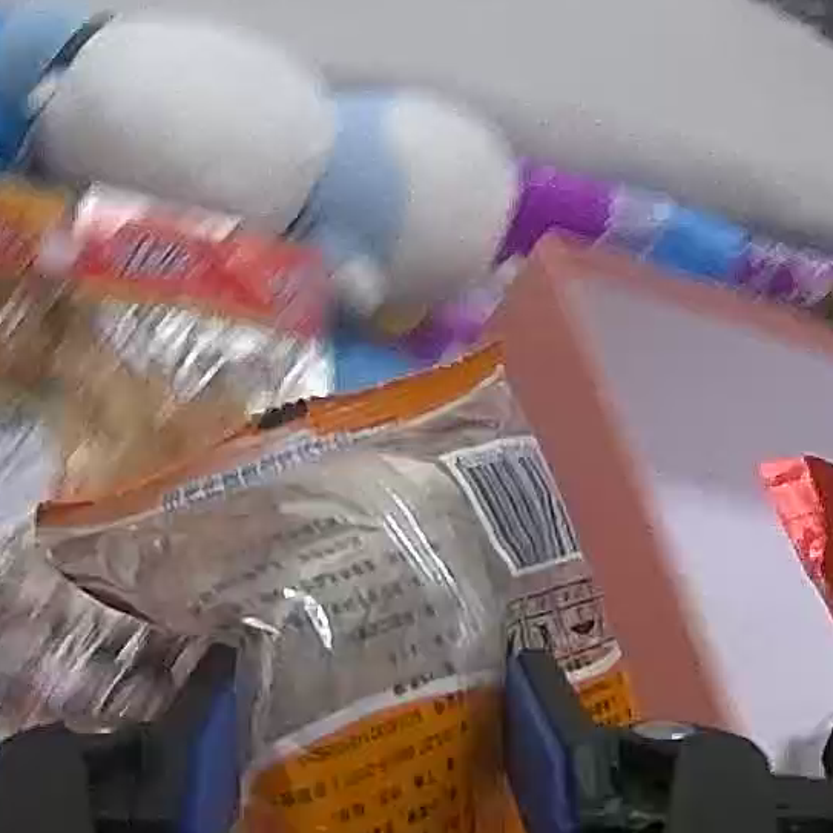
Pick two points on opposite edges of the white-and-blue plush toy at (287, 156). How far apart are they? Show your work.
True size ≈ 26.7 cm
Opposite edges: (1, 28), (498, 251)
Size in pixels = sqrt((498 - 1)^2 + (251 - 28)^2) = 545 px
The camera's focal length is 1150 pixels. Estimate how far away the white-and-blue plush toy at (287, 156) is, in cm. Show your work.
Depth = focal length * true size / size in pixels = 1150 * 26.7 / 545 = 56.3 cm
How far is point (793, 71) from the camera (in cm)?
104.0
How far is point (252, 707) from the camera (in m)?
0.14
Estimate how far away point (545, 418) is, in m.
0.45
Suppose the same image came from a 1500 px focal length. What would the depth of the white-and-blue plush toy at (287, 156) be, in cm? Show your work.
Depth = focal length * true size / size in pixels = 1500 * 26.7 / 545 = 73.5 cm
